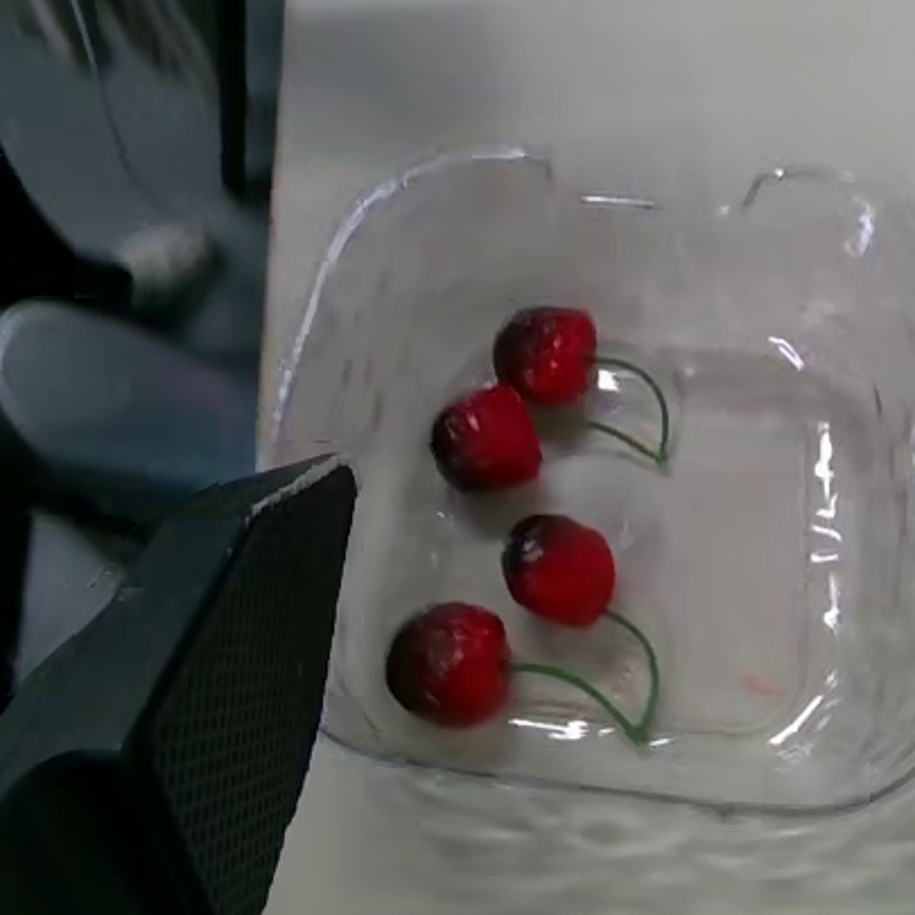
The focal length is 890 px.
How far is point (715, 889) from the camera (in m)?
0.218
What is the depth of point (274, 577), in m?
0.075
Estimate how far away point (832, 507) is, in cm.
25.7
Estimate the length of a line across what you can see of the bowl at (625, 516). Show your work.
Physical span ≈ 18.6 cm
Edge pixels: (607, 788), (646, 202)
Apparent span = √((646 − 607)² + (788 − 202)²) = 587 px
